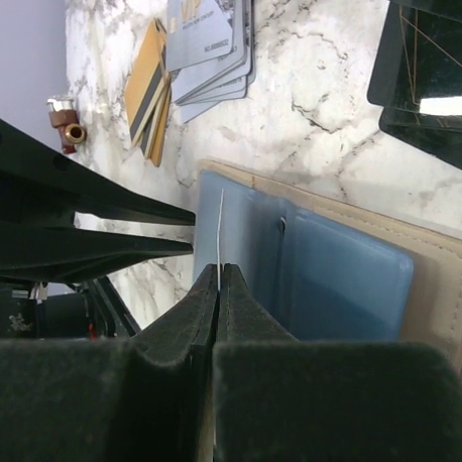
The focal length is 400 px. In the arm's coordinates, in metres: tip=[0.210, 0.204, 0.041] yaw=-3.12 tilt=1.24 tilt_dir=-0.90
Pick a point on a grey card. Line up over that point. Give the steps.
Grey card: at (200, 27)
Spot straight below the gripper: (263, 270)
Gap right in the picture ≈ -0.058 m
Gap up in the picture ≈ 0.120 m
Picture right, in the arm's axes = (cos(yaw), sin(yaw)) = (cos(-3.12), sin(-3.12)) = (-1.000, -0.022)
Picture up, in the arm's axes = (-sin(yaw), cos(yaw)) = (0.022, -1.000)
Move = gap right × picture right + gap up × picture up = -0.058 × (-1.000, -0.022) + 0.120 × (0.022, -1.000) = (0.061, -0.119) m
Goal = tip + move = (0.210, 0.204) + (0.061, -0.119) = (0.271, 0.085) m
Length of the move = √(0.061² + (-0.119)²) = 0.134 m
Lined up already (within 0.02 m)? 0.134 ≥ 0.02, so no
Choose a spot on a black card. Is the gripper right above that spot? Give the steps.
Black card: at (433, 58)
Spot straight below the gripper: (263, 270)
Gap right in the picture ≈ 0.069 m
Gap up in the picture ≈ 0.062 m
Picture right, in the arm's axes = (cos(yaw), sin(yaw)) = (cos(-3.12), sin(-3.12)) = (-1.000, -0.022)
Picture up, in the arm's axes = (-sin(yaw), cos(yaw)) = (0.022, -1.000)
Move = gap right × picture right + gap up × picture up = 0.069 × (-1.000, -0.022) + 0.062 × (0.022, -1.000) = (-0.068, -0.064) m
Goal = tip + move = (0.210, 0.204) + (-0.068, -0.064) = (0.142, 0.140) m
Length of the move = √((-0.068)² + (-0.064)²) = 0.093 m
Lined up (within 0.02 m)? 0.093 ≥ 0.02, so no
